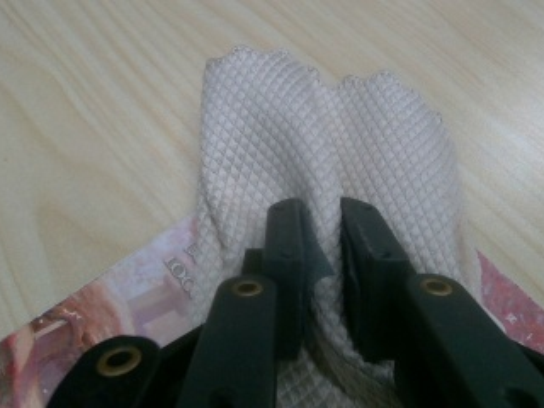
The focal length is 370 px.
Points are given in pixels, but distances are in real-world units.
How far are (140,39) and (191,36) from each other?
0.023 meters

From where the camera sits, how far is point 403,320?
0.066 meters

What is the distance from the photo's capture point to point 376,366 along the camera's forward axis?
78mm

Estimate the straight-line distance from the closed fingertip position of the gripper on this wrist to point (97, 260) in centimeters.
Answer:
7.1

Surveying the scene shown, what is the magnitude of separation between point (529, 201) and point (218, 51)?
0.469ft

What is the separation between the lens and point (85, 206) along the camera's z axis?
13.0 centimetres

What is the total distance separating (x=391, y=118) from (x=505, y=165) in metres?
0.064

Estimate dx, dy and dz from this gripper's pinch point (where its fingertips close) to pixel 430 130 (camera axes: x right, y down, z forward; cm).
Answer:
(4.0, -3.1, 0.9)

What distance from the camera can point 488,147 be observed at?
149mm

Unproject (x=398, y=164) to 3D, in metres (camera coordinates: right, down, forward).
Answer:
(0.036, -0.011, 0.103)

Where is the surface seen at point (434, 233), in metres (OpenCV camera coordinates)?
(0.042, 0.008, 0.095)

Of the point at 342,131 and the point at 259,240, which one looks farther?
the point at 342,131

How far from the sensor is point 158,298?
10.9cm

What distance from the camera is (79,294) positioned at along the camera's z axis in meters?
0.110

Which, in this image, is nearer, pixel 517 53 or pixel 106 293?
pixel 106 293

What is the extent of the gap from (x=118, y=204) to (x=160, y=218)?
0.64 inches

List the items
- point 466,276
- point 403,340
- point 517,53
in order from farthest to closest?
point 517,53 → point 466,276 → point 403,340

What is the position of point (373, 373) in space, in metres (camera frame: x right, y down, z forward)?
(0.022, 0.036, 0.078)

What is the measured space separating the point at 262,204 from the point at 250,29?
10.9 centimetres

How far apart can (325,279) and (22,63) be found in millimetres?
159

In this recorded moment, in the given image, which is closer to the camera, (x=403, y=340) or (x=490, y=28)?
(x=403, y=340)

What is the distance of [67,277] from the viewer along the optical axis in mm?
119

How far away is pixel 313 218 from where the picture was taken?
9.1 centimetres

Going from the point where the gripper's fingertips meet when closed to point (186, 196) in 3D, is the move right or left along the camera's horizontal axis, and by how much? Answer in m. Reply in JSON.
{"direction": "left", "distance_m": 0.043}

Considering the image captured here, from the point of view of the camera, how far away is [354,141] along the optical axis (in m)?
0.115

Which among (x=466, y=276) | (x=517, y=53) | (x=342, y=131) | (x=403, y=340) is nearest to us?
(x=403, y=340)

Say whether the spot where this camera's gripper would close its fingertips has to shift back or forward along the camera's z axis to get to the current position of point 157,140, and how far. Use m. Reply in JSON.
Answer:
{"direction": "forward", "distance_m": 0.032}
